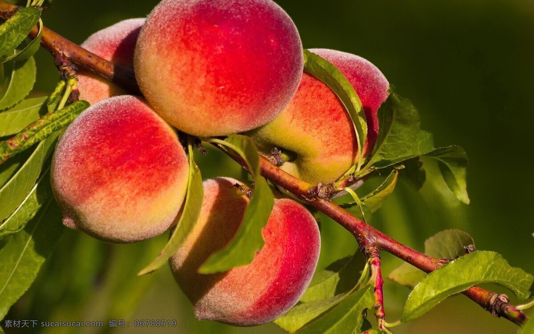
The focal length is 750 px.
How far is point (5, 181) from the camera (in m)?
0.369
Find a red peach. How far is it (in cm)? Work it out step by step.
Location: (252, 278)
Edge pixels: (176, 279), (320, 238)
Span in the image = √((320 - 176)² + (279 - 238)²) = 150 px
True span ≈ 6.9 cm
Depth = focal length × true span / span in the image = 750 × 6.9 / 150 = 34.5 cm
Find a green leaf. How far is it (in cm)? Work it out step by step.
Location: (251, 215)
Edge pixels: (236, 265), (253, 142)
Span in the image = √((253 - 236)² + (265 - 142)²) = 124 px
True span ≈ 4.8 cm
Depth = focal length × true span / span in the image = 750 × 4.8 / 124 = 29.0 cm
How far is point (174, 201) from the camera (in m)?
0.326
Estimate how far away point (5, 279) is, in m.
0.399
